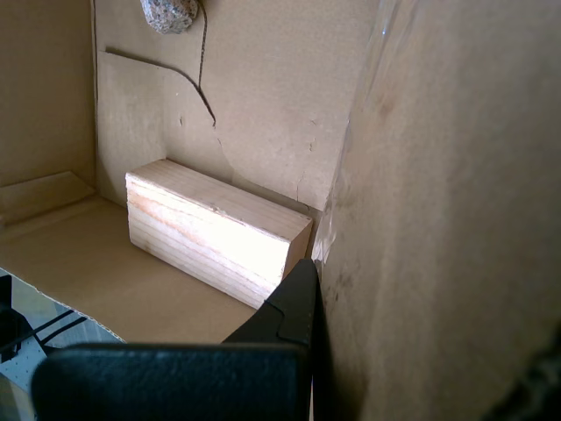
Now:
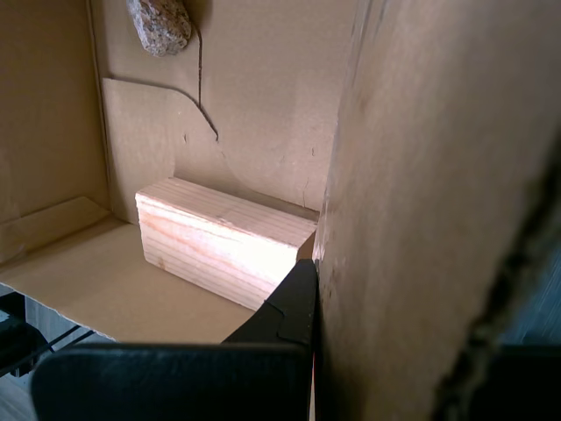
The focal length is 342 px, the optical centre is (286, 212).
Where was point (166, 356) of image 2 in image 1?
on the gripper
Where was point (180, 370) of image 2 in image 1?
on the gripper
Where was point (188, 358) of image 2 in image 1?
on the gripper
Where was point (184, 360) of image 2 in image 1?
on the gripper
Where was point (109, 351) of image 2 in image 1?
on the gripper
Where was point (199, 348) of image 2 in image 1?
on the gripper
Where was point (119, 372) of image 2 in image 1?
on the gripper
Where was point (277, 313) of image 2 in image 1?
on the gripper
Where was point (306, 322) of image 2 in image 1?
on the gripper
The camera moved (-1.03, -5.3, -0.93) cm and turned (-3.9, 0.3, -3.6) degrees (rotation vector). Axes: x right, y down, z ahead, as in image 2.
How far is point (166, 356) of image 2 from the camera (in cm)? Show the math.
Same point in image 1: it moves with the camera, so can't triangulate
Depth by eye ≈ 3.4 cm
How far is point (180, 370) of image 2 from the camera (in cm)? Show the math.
Same point in image 1: it moves with the camera, so can't triangulate
Depth by eye ≈ 3.4 cm
